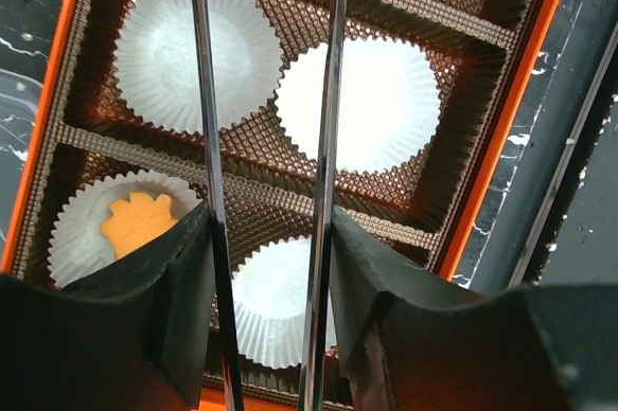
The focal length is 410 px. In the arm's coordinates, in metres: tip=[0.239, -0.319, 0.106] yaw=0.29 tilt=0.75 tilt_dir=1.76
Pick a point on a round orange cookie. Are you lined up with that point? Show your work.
Round orange cookie: at (141, 219)
Going straight down, the gripper lands at: (267, 190)
Gap right in the image ≈ -0.065 m
Gap up in the image ≈ -0.020 m
Image right, in the arm's axes = (cos(yaw), sin(yaw)) = (cos(0.29), sin(0.29)) = (0.958, 0.286)
Image up, in the arm's axes = (-sin(yaw), cos(yaw)) = (-0.286, 0.958)
Move = gap right × image right + gap up × image up = -0.065 × (0.958, 0.286) + (-0.020) × (-0.286, 0.958) = (-0.057, -0.038) m
New position = tip + move = (0.239, -0.319) + (-0.057, -0.038) = (0.182, -0.357) m
Distance to move = √((-0.057)² + (-0.038)²) = 0.069 m
Lined up (within 0.02 m)? 0.069 ≥ 0.02, so no
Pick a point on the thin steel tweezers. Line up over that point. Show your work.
Thin steel tweezers: at (221, 252)
Going straight down, the gripper lands at: (267, 190)
Gap right in the image ≈ -0.019 m
Gap up in the image ≈ -0.009 m
Image right, in the arm's axes = (cos(yaw), sin(yaw)) = (cos(0.29), sin(0.29)) = (0.958, 0.286)
Image up, in the arm's axes = (-sin(yaw), cos(yaw)) = (-0.286, 0.958)
Move = gap right × image right + gap up × image up = -0.019 × (0.958, 0.286) + (-0.009) × (-0.286, 0.958) = (-0.016, -0.014) m
New position = tip + move = (0.239, -0.319) + (-0.016, -0.014) = (0.223, -0.333) m
Distance to move = √((-0.016)² + (-0.014)²) = 0.021 m
Lined up before moving (within 0.02 m)? 0.021 ≥ 0.02, so no
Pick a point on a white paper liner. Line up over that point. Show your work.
White paper liner: at (155, 55)
Going straight down, the gripper lands at: (267, 190)
Gap right in the image ≈ -0.053 m
Gap up in the image ≈ 0.062 m
Image right, in the arm's axes = (cos(yaw), sin(yaw)) = (cos(0.29), sin(0.29)) = (0.958, 0.286)
Image up, in the arm's axes = (-sin(yaw), cos(yaw)) = (-0.286, 0.958)
Move = gap right × image right + gap up × image up = -0.053 × (0.958, 0.286) + 0.062 × (-0.286, 0.958) = (-0.069, 0.044) m
New position = tip + move = (0.239, -0.319) + (-0.069, 0.044) = (0.170, -0.275) m
Distance to move = √((-0.069)² + 0.044²) = 0.082 m
Lined up before moving (within 0.02 m)? 0.082 ≥ 0.02, so no
